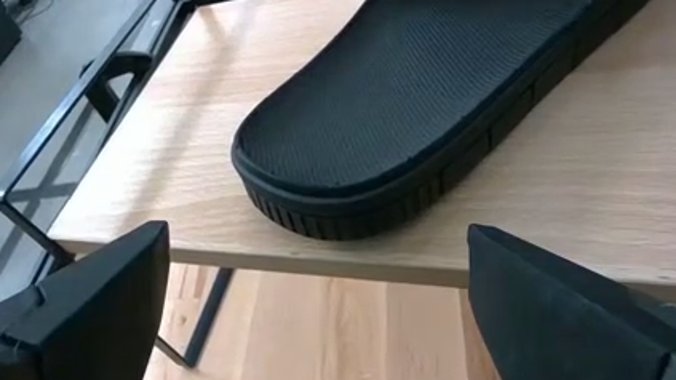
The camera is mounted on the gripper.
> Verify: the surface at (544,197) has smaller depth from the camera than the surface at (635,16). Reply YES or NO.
YES
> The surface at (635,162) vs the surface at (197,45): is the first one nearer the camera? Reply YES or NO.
YES
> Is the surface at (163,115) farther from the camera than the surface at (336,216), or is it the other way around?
The surface at (163,115)
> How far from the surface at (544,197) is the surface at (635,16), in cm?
10.2 cm
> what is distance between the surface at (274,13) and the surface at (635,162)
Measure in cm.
22.1 cm
